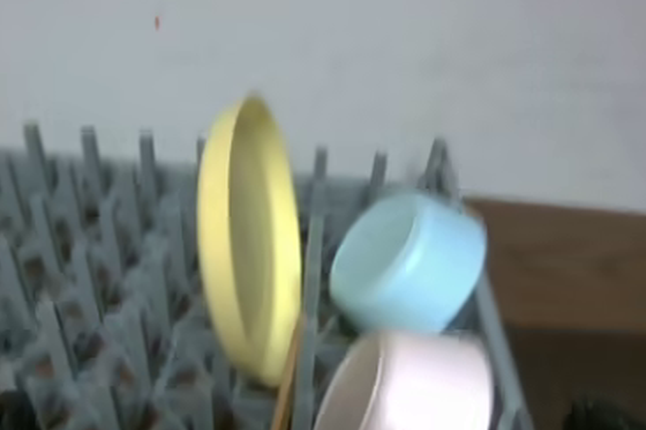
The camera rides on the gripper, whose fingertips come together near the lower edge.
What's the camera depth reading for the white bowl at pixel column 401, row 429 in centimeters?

Approximately 25 centimeters.

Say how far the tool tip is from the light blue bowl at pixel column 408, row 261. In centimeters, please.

Close to 27 centimeters.

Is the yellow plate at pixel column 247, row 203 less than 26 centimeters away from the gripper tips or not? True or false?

False

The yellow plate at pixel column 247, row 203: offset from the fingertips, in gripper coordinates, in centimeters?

It's 3 centimeters left, 10 centimeters down and 31 centimeters forward.

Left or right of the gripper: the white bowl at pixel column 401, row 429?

The white bowl at pixel column 401, row 429? right.

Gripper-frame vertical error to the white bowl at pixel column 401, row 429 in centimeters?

Shift 12 centimeters down to line up.

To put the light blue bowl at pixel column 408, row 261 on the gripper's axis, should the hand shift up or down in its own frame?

It's down.

